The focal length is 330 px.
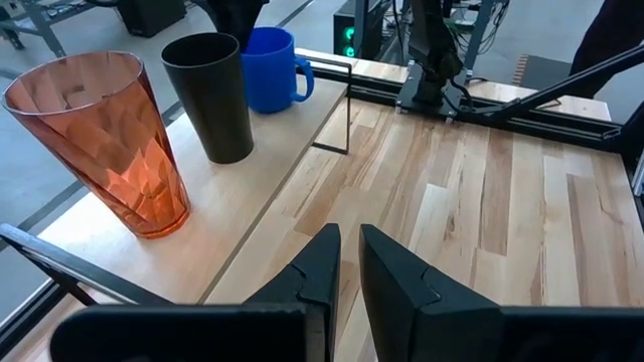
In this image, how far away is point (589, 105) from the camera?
0.729 metres

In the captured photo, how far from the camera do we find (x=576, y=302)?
1.392 feet

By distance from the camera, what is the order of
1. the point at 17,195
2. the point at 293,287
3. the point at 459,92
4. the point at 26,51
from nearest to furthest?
the point at 293,287 < the point at 459,92 < the point at 17,195 < the point at 26,51

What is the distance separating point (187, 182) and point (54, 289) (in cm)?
24.6

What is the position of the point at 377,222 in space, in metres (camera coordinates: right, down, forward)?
(0.085, 0.062, 0.521)

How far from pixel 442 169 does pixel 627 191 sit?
312 mm

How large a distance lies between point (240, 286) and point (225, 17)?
1.120ft

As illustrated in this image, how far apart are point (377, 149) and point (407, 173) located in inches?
3.27

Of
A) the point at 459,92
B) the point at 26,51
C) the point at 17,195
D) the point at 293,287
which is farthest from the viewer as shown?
the point at 26,51

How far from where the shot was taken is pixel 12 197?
1.818 metres

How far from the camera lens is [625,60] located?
0.520 meters

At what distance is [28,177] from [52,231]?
2192mm

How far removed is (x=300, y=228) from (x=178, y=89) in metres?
0.275

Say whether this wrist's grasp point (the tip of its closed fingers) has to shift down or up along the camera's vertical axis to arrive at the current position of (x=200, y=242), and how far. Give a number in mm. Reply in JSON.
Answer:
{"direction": "down", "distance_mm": 39}

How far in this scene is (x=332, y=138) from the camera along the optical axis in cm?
67.0

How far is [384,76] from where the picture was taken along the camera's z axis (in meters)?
0.812

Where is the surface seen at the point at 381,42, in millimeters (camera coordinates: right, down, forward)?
(431, -1060, 2438)

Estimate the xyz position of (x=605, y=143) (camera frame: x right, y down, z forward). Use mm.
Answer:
(544, -78, 624)

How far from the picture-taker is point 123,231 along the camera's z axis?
329 millimetres

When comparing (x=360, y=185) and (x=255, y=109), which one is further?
(x=360, y=185)

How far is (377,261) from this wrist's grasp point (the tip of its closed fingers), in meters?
0.029

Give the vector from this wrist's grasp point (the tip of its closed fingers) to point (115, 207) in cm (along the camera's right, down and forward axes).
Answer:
(-19.3, 0.2, 17.3)

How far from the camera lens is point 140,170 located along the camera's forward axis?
264 mm

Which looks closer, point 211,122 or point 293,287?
point 293,287

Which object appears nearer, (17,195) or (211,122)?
(211,122)

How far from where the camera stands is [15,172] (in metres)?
1.959

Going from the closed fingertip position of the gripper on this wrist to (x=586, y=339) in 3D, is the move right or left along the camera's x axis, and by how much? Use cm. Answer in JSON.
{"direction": "right", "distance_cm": 1.9}
